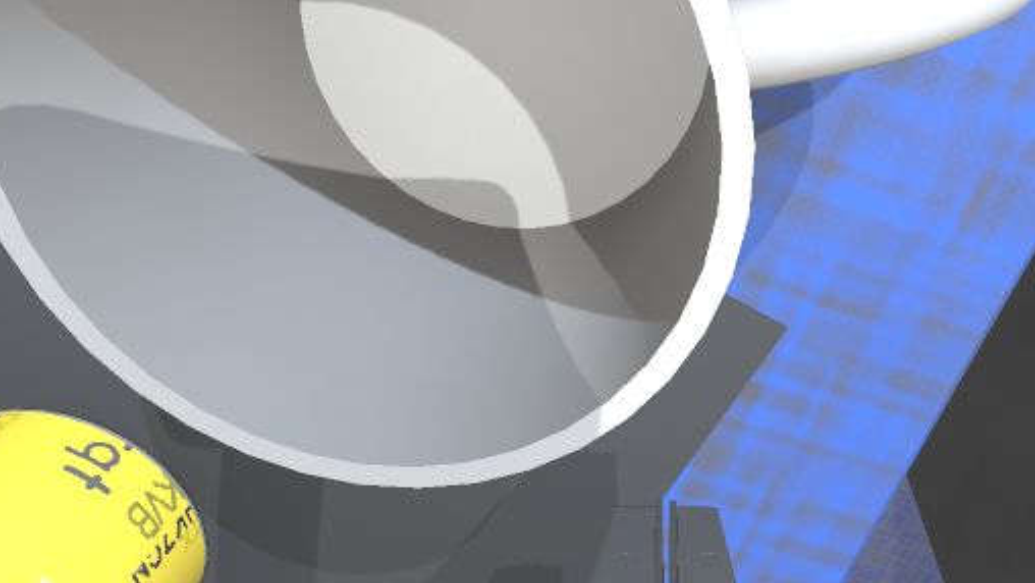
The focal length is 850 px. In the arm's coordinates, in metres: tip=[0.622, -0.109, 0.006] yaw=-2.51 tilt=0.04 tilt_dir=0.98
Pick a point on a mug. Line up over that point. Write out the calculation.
Mug: pixel (394, 107)
Spot straight below the gripper: (676, 337)
Error right in the picture ≈ -0.052 m
Error up in the picture ≈ 0.049 m
Picture right, in the arm's axes = (cos(yaw), sin(yaw)) = (cos(-2.51), sin(-2.51)) = (-0.807, -0.590)
Picture up, in the arm's axes = (-sin(yaw), cos(yaw)) = (0.590, -0.807)
Move = error right × picture right + error up × picture up = -0.052 × (-0.807, -0.590) + 0.049 × (0.590, -0.807) = (0.071, -0.009) m
New position = tip + move = (0.622, -0.109) + (0.071, -0.009) = (0.693, -0.118) m
Distance to move = √(0.071² + (-0.009)²) = 0.072 m
Lined up already (within 0.02 m)? 0.072 ≥ 0.02, so no
